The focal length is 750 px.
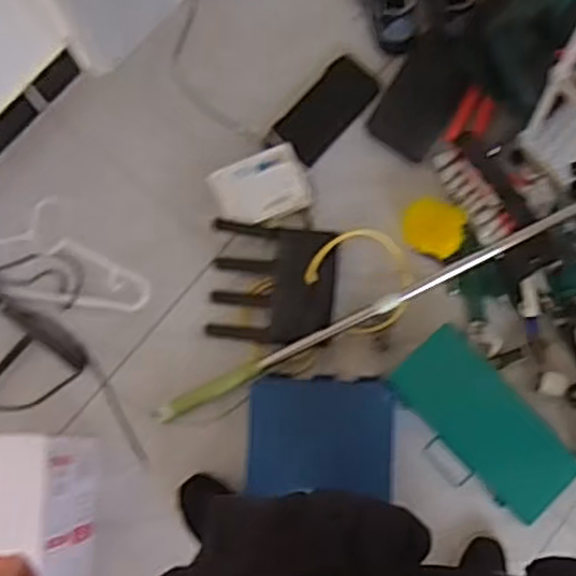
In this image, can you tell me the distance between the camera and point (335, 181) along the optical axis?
1410 millimetres

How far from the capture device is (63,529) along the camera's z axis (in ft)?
4.13

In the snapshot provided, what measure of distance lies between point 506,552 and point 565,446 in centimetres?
21.7

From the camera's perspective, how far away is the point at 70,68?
142.7 centimetres

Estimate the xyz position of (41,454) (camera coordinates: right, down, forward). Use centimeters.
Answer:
(-32.2, 23.1, 109.3)

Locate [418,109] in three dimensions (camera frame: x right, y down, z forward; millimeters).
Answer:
(252, -332, 1432)

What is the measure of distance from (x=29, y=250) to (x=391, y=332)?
63.4 cm

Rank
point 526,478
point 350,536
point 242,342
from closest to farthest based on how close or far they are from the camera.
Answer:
point 350,536
point 526,478
point 242,342

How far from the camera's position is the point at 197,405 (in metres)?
1.34

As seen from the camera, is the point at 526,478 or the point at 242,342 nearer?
the point at 526,478

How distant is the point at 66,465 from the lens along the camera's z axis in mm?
1155

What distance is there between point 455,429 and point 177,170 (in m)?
0.67

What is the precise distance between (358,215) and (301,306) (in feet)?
0.65

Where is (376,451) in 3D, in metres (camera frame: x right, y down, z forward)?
(0.156, 0.287, 1.284)

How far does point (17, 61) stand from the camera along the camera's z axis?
1.37 m

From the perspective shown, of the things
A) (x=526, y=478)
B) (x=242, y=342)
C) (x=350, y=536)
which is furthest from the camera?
(x=242, y=342)

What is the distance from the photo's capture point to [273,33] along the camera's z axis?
1456 millimetres

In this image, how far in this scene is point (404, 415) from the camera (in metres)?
1.29

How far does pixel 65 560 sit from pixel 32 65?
795mm

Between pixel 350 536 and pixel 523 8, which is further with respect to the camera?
pixel 523 8

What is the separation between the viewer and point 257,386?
1330 mm

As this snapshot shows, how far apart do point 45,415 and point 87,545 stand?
0.23 m
